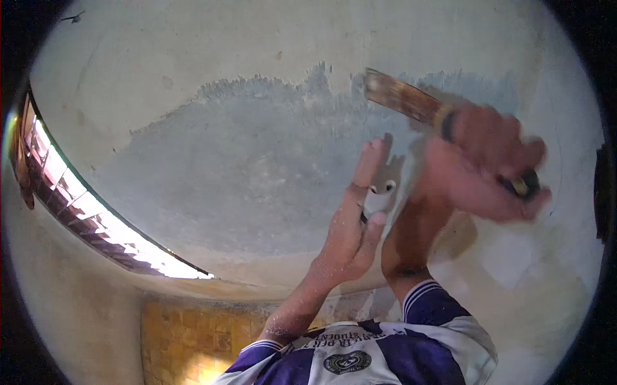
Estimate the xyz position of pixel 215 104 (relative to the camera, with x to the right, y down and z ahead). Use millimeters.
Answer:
(-106, -101, 190)

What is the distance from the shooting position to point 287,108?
0.687ft

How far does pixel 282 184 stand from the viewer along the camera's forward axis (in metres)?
0.314

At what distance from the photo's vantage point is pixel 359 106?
0.699ft

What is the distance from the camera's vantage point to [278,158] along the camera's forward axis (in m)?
0.271

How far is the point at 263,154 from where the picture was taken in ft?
0.861

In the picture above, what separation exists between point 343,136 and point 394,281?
27.1 cm

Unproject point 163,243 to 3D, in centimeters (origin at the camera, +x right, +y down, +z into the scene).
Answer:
(-42.2, 14.4, 44.7)

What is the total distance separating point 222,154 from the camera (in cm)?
25.2

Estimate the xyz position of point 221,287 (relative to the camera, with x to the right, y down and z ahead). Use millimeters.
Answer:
(-442, 476, 847)

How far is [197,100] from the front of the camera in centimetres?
18.0

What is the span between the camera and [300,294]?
0.949 feet

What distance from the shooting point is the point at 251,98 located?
19.3 centimetres
